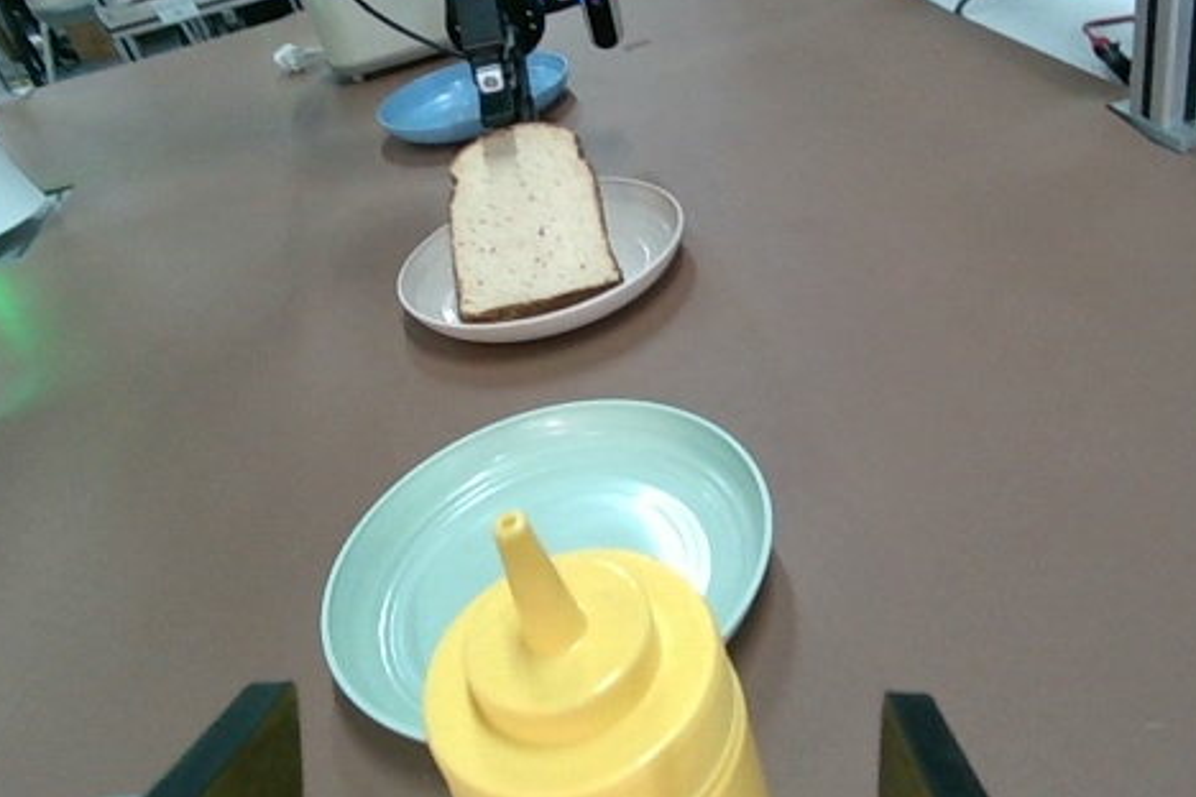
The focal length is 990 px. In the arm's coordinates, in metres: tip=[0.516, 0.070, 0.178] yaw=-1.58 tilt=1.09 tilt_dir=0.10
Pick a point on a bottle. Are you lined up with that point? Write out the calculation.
Bottle: pixel (589, 721)
Going straight down, the gripper lands at: (614, 747)
Offset right in the picture ≈ -0.004 m
Offset up in the picture ≈ 0.004 m
Picture right, in the arm's axes = (cos(yaw), sin(yaw)) = (cos(-1.58), sin(-1.58)) = (-0.009, -1.000)
Picture up, in the arm's axes = (-sin(yaw), cos(yaw)) = (1.000, -0.009)
Move = offset right * picture right + offset up * picture up = -0.004 * (-0.009, -1.000) + 0.004 * (1.000, -0.009) = (0.004, 0.004) m
New position = tip + move = (0.516, 0.070) + (0.004, 0.004) = (0.520, 0.074) m
Length of the move = sqrt(0.004^2 + 0.004^2) = 0.006 m
Lined up (within 0.02 m)? 0.006 < 0.02, so yes
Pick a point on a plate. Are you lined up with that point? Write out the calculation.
Plate: pixel (627, 476)
Going straight down, the gripper lands at: (614, 747)
Offset right in the picture ≈ -0.041 m
Offset up in the picture ≈ 0.257 m
Picture right, in the arm's axes = (cos(yaw), sin(yaw)) = (cos(-1.58), sin(-1.58)) = (-0.009, -1.000)
Picture up, in the arm's axes = (-sin(yaw), cos(yaw)) = (1.000, -0.009)
Move = offset right * picture right + offset up * picture up = -0.041 * (-0.009, -1.000) + 0.257 * (1.000, -0.009) = (0.257, 0.039) m
New position = tip + move = (0.516, 0.070) + (0.257, 0.039) = (0.773, 0.109) m
Length of the move = sqrt(0.257^2 + 0.039^2) = 0.260 m
Lined up (within 0.02 m)? 0.260 >= 0.02, so no
